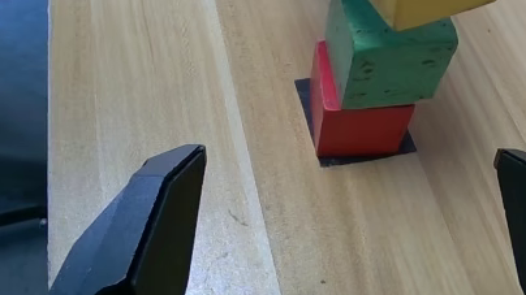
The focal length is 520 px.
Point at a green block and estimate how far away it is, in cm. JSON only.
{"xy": [383, 65], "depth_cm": 18.4}
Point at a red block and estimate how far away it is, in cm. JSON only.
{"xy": [374, 130], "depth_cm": 22.3}
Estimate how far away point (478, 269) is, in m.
0.214
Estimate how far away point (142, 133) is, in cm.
23.8
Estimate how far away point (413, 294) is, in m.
0.207
